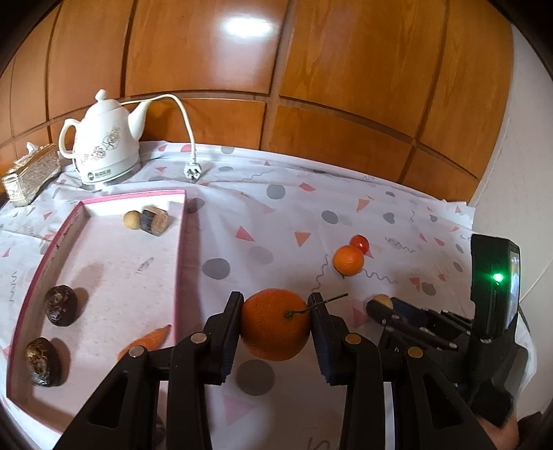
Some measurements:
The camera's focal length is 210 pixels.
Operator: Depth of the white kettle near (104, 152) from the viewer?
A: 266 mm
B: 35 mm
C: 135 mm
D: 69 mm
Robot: A
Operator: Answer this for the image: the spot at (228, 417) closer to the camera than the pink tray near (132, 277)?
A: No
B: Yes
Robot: B
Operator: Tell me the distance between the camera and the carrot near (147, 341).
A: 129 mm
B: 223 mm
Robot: A
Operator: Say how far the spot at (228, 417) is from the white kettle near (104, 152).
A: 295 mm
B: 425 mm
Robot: B
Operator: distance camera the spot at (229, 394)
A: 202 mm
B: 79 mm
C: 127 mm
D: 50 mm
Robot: C
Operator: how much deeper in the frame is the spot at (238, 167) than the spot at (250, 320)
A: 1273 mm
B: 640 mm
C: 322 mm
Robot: C
